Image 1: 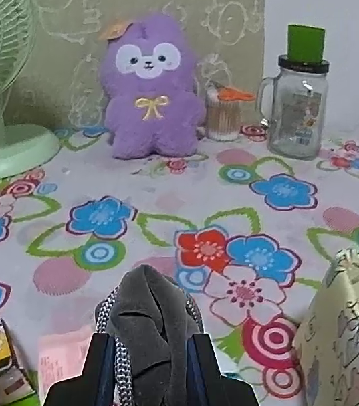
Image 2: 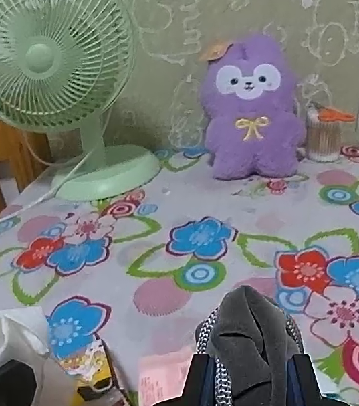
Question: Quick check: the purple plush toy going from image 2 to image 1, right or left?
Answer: Left

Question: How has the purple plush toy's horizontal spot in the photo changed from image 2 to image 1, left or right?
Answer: Left

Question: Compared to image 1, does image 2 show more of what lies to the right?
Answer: No

